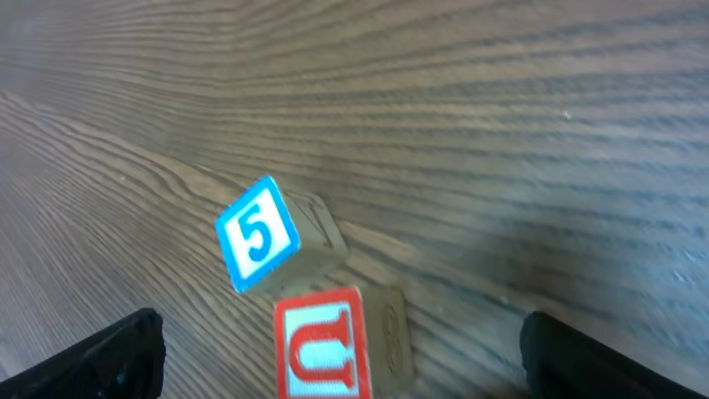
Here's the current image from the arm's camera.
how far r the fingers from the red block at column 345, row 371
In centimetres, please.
About 1.0 cm from the red block at column 345, row 371.
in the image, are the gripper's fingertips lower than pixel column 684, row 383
No.
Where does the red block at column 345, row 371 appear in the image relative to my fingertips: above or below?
In the image, the red block at column 345, row 371 is below the fingertips.
